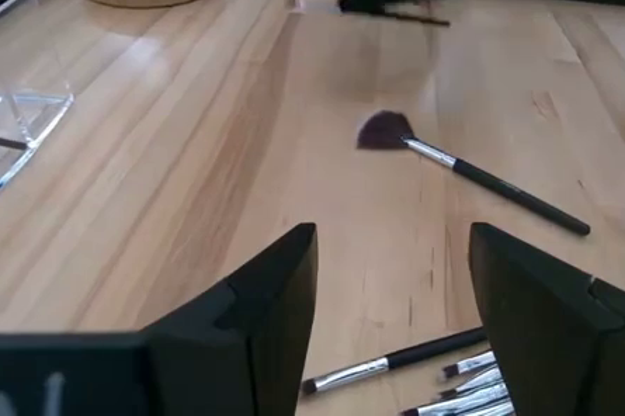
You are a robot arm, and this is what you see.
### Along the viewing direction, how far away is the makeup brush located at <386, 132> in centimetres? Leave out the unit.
30.7

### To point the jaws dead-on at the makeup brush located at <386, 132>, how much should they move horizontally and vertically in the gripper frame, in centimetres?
right 1.0 and down 2.8

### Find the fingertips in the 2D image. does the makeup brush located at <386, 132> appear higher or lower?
higher

